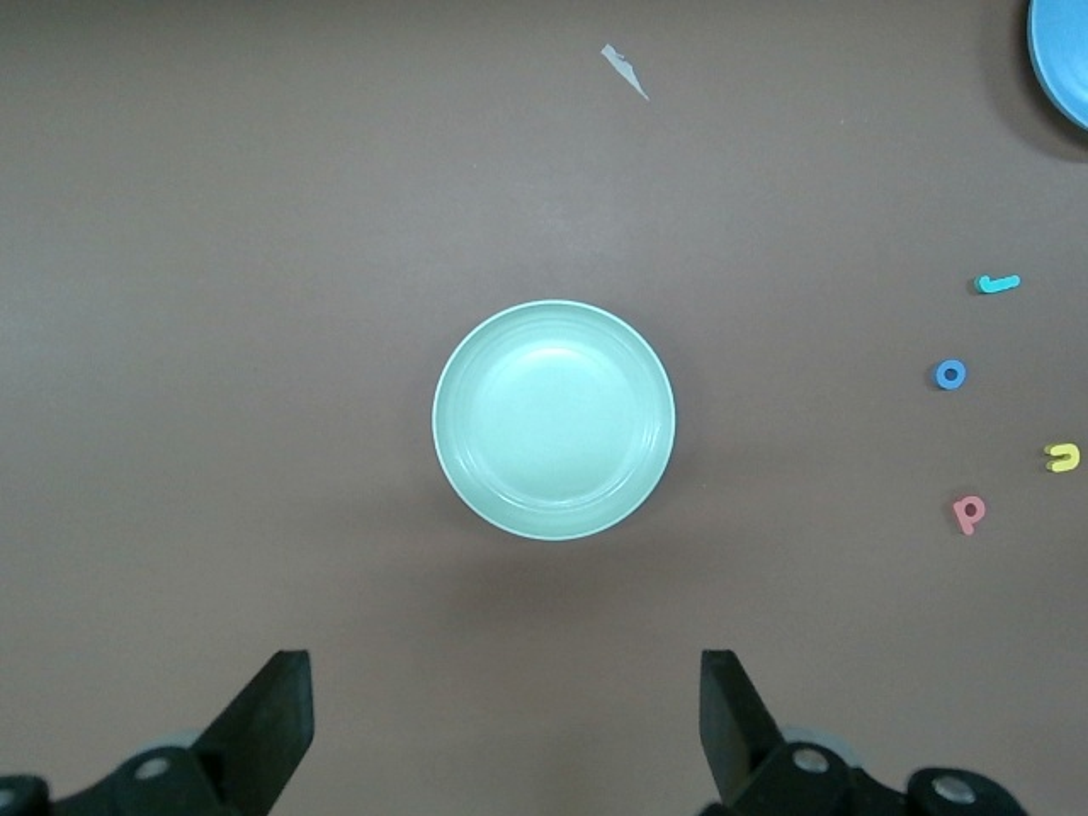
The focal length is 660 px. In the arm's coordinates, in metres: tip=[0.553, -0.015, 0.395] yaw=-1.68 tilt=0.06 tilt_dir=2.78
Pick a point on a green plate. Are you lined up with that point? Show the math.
Green plate: at (553, 398)
Where the gripper would land: (544, 421)
Offset right in the image ≈ 0.008 m
Offset up in the image ≈ 0.019 m
Image right, in the arm's axes = (cos(yaw), sin(yaw)) = (cos(-1.68), sin(-1.68)) = (-0.109, -0.994)
Image up, in the arm's axes = (-sin(yaw), cos(yaw)) = (0.994, -0.109)
Move = offset right × image right + offset up × image up = 0.008 × (-0.109, -0.994) + 0.019 × (0.994, -0.109) = (0.018, -0.010) m
Goal = tip + move = (0.553, -0.015) + (0.018, -0.010) = (0.571, -0.025) m
Length of the move = √(0.018² + (-0.010)²) = 0.021 m
Lined up (within 0.02 m)? 0.021 ≥ 0.02, so no
